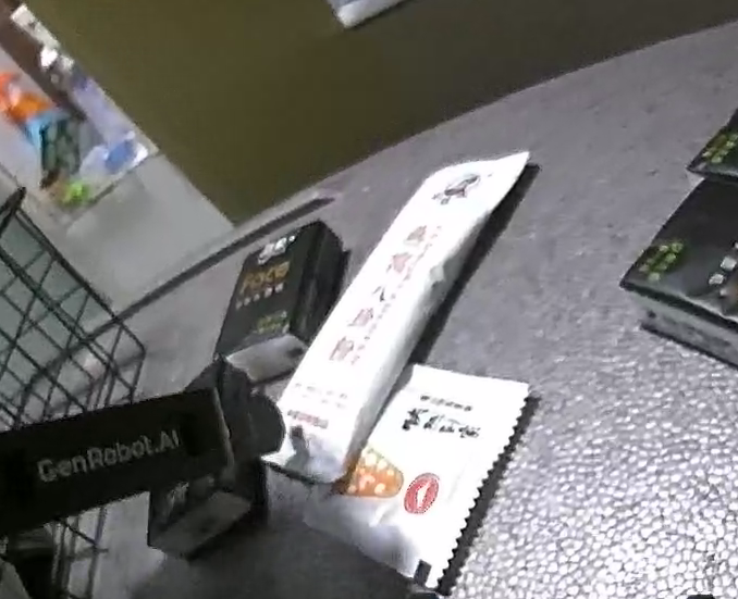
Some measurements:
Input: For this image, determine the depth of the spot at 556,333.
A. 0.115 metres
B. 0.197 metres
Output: B.
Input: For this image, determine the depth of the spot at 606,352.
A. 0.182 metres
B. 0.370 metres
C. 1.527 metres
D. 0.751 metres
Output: A.
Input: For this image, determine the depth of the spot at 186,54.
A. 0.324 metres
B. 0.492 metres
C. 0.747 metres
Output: B.
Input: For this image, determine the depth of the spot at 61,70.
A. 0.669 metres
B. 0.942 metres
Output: B.
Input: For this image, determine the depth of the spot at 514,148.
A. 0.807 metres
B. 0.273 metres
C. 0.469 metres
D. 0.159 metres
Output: B.
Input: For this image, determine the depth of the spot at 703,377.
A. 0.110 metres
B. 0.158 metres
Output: B.
